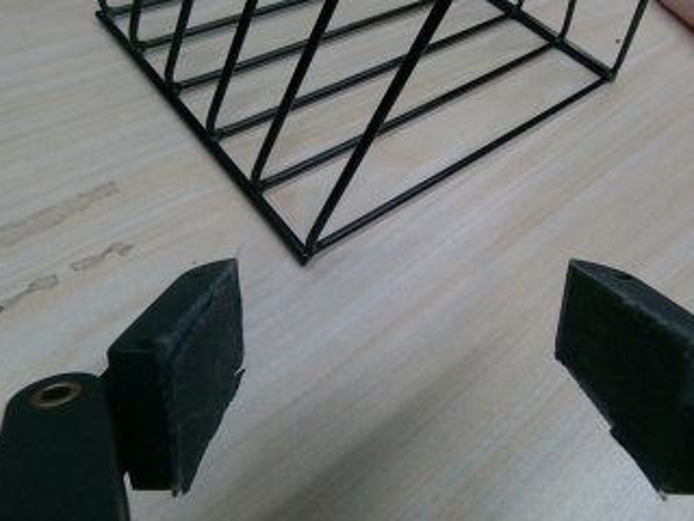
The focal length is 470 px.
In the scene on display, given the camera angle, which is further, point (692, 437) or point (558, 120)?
point (558, 120)

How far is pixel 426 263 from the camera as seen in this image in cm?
16.6

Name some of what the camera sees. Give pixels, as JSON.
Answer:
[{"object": "black wire rack", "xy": [356, 107]}]

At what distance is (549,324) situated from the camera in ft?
0.517

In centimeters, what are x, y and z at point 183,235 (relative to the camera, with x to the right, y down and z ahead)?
(-5.6, -0.9, 16.2)

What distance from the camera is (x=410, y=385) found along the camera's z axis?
0.466 feet

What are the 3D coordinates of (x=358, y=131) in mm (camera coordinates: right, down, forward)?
(5, -54, 198)

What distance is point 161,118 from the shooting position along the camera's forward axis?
0.190m

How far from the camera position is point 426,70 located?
0.225 m

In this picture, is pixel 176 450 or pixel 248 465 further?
pixel 248 465

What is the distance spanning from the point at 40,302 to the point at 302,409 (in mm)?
86

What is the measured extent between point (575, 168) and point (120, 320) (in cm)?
18.6

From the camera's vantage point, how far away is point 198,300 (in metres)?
0.079

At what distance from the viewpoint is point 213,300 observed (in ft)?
0.273

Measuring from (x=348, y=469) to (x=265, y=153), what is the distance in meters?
0.103

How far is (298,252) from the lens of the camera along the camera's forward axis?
6.33 inches

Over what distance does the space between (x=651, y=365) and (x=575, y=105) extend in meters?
0.185

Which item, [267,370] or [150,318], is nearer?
[150,318]
